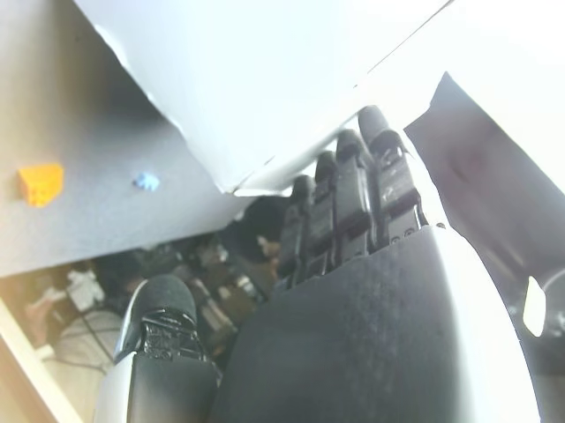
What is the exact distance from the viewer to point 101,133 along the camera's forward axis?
27.6 centimetres

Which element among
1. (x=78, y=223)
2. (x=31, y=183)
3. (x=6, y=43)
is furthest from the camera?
(x=78, y=223)

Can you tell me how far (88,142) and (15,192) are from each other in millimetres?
80

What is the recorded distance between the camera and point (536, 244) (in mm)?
436

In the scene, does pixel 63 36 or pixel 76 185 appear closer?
pixel 63 36

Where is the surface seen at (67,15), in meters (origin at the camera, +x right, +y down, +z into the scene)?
(-0.148, -0.133, 0.178)

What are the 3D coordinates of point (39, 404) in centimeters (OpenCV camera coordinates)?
(-44.4, 30.3, 47.5)

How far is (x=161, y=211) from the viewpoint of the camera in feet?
1.642

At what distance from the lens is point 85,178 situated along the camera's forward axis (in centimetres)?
31.1

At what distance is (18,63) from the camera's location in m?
0.180

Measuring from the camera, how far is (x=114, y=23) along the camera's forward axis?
0.142m

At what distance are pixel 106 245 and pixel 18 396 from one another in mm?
286

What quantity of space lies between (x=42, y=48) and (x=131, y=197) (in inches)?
9.60

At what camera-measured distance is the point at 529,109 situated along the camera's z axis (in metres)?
0.372

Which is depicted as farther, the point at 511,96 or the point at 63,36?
the point at 511,96

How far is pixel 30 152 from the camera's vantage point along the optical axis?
24.1 centimetres

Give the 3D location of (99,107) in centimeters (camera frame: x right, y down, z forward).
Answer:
(-17.7, -10.3, 25.1)

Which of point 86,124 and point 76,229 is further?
point 76,229

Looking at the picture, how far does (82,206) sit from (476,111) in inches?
21.65

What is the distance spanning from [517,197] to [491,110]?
5.41 inches

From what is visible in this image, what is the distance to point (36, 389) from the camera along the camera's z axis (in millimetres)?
480

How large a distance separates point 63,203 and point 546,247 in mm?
642

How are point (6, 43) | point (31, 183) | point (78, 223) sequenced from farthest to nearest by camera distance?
point (78, 223) → point (31, 183) → point (6, 43)
